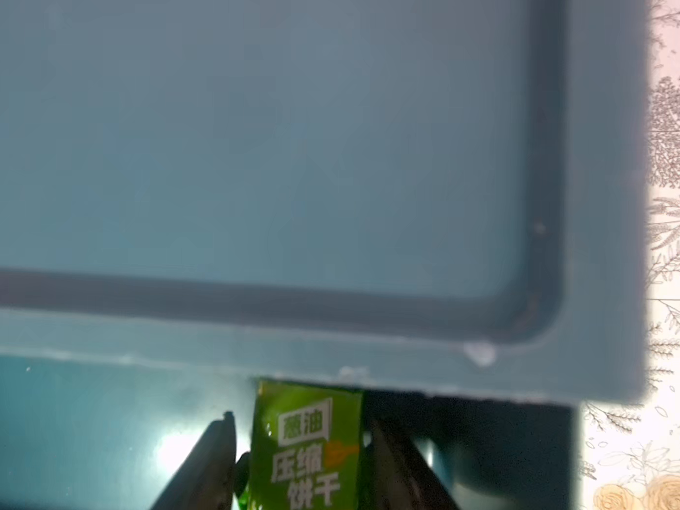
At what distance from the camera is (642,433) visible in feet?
0.900

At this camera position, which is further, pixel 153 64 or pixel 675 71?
pixel 675 71

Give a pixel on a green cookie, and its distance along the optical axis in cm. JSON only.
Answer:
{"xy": [304, 460], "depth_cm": 8.4}

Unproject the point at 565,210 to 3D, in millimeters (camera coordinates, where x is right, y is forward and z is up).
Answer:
(29, 47, 5)

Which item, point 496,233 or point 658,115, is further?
point 658,115

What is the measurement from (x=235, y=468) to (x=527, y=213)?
89 millimetres

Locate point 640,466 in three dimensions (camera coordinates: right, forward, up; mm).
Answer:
(218, 273, -145)

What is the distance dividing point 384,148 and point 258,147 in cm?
1.9

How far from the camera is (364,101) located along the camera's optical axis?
52 mm

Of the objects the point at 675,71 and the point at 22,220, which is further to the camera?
the point at 675,71

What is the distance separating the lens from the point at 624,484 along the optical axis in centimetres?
27.2

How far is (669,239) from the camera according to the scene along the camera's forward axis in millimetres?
279

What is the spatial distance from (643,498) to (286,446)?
32.3 centimetres

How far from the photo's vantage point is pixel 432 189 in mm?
49

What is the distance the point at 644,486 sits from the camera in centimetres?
27.3

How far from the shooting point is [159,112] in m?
0.051

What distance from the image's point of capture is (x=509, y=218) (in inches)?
1.92

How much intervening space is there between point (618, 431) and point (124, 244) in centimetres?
35.1
